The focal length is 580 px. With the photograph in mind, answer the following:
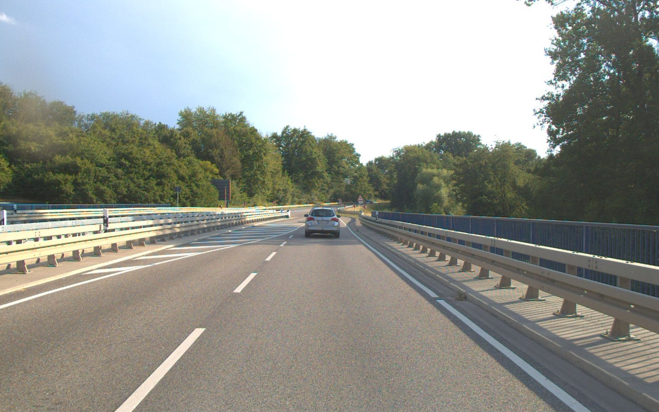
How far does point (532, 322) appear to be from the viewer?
7.28 m

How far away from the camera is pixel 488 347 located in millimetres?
6421

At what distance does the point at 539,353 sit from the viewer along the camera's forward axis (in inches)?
240

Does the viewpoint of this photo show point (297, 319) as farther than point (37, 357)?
Yes

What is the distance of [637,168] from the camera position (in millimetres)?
50069

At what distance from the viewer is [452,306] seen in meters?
8.95

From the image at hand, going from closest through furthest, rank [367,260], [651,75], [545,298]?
1. [545,298]
2. [367,260]
3. [651,75]

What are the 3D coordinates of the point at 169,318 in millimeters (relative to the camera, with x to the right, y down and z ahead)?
(-2168, 1454, 7807)

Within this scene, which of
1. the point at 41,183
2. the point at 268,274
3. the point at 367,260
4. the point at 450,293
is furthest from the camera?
the point at 41,183

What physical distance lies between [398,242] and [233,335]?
17.7 metres

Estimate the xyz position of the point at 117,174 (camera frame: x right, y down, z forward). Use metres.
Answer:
(-28.78, -4.10, 78.31)

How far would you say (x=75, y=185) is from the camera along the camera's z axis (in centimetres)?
7177

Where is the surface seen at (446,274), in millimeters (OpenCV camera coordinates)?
(2555, 1425, 12548)

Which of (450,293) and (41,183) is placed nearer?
(450,293)

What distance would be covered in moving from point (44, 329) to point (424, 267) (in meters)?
9.14

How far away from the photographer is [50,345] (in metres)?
6.22

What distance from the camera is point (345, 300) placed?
9520 mm

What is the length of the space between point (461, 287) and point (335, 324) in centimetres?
384

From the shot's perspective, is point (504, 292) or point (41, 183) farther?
point (41, 183)

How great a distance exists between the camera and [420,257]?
16.8m

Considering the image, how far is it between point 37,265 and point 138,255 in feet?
11.3

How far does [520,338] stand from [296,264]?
9.31m

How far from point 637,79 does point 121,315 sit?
52043 mm
